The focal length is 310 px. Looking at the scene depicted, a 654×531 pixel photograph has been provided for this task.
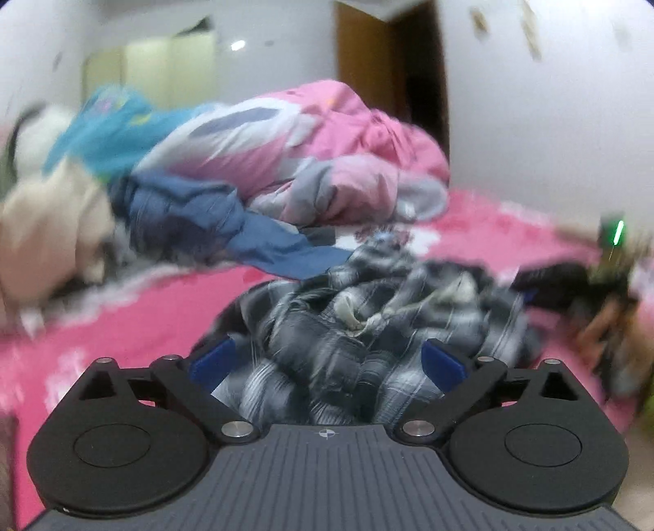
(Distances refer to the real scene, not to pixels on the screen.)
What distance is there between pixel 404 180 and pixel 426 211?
0.310ft

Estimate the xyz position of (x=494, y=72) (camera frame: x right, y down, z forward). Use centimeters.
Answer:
(102.8, -121.7, 140.8)

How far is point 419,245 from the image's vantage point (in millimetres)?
582

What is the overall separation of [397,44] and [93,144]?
2.792m

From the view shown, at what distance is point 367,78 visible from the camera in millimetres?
2218

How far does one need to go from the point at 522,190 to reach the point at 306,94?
135.9 centimetres

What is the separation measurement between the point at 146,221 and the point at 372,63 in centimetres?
252.1

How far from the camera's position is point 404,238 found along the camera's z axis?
61.7 centimetres

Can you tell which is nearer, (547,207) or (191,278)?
(191,278)

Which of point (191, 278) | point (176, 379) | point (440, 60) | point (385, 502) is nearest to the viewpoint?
point (385, 502)

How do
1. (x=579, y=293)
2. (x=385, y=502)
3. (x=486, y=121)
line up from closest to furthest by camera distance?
(x=385, y=502)
(x=579, y=293)
(x=486, y=121)

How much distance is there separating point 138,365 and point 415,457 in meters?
0.319

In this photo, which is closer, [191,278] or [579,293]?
[579,293]

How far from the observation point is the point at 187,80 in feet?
5.452

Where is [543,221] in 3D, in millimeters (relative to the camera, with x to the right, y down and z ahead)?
(616, -133, 717)

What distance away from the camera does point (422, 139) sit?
110.5 centimetres

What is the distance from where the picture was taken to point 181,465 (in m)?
0.046

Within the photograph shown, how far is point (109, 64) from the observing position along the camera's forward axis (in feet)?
4.423

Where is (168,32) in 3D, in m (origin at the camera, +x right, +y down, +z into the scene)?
(-1.322, -1.938, 1.692)

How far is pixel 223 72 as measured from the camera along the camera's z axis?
6.599 ft

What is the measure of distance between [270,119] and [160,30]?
2.262m

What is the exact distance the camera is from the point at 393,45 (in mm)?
2274

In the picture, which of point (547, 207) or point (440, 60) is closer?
point (547, 207)
